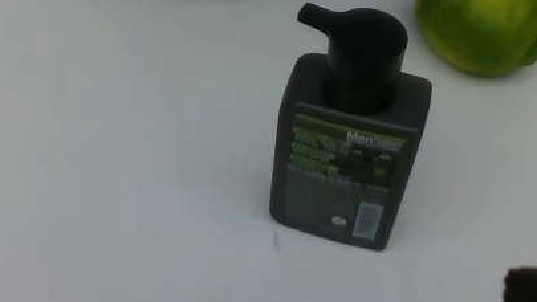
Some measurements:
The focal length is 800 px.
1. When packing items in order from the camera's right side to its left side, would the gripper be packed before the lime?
no
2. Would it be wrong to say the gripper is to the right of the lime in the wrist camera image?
yes
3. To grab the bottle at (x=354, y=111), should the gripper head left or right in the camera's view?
right
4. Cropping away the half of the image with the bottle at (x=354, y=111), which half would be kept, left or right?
left
